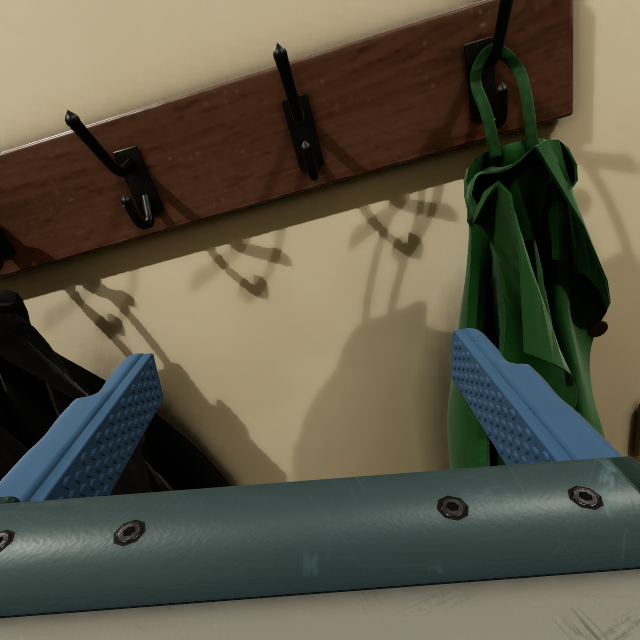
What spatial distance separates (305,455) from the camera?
1.816 ft

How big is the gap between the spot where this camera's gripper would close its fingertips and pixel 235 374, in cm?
34.7

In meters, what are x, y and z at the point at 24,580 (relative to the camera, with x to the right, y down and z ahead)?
(-0.042, 0.037, 0.060)

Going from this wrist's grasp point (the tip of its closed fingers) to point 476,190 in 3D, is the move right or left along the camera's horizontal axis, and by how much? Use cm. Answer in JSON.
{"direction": "right", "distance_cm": 13.0}

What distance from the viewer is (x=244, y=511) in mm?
69

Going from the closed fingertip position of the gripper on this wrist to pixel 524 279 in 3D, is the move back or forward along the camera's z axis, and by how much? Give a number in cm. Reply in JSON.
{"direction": "forward", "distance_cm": 12.1}

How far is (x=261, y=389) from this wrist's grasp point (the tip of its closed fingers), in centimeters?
35.3

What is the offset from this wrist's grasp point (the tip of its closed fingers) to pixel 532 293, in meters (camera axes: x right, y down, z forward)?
(0.149, -0.035, 0.126)

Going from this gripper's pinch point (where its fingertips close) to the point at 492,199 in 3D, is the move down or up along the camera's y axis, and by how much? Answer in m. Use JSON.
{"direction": "up", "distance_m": 0.097}

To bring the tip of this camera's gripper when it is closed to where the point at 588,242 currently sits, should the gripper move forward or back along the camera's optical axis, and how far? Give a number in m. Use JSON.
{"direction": "forward", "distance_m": 0.157}

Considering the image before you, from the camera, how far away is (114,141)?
0.362m

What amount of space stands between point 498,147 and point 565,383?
194 millimetres

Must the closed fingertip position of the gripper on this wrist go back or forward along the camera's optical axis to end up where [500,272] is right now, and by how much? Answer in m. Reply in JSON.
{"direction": "forward", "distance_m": 0.164}

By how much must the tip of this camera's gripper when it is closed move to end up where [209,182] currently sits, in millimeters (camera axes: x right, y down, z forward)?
(-92, -139, 216)

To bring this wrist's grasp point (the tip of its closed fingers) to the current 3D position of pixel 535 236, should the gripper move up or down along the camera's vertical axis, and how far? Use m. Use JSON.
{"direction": "up", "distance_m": 0.084}

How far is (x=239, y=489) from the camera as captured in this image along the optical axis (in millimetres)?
74

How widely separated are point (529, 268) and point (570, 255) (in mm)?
97

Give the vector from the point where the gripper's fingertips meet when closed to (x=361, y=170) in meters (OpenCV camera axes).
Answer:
(0.042, -0.149, 0.215)

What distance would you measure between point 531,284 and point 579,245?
0.091 m

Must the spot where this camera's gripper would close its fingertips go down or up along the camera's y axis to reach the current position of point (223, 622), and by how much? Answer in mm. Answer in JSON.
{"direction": "down", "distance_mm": 20}
